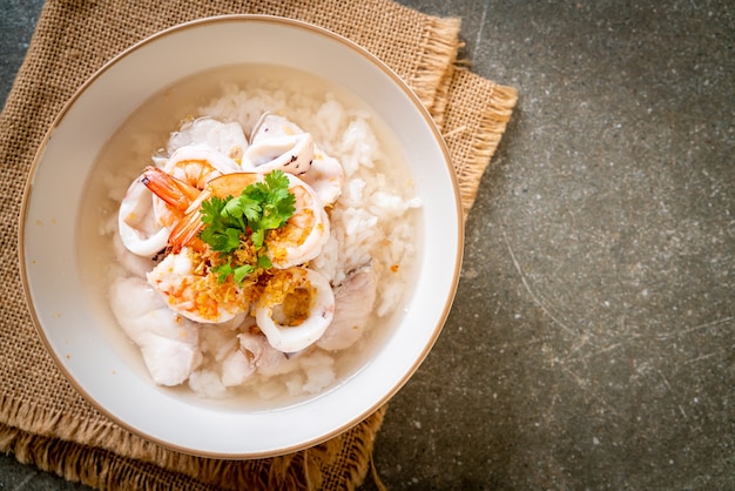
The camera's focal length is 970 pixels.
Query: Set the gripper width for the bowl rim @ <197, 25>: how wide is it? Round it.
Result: Approximately 0.18 m.
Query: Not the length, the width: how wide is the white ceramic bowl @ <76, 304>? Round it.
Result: Approximately 0.18 m.
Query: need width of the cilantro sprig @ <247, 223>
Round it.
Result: Approximately 0.03 m.
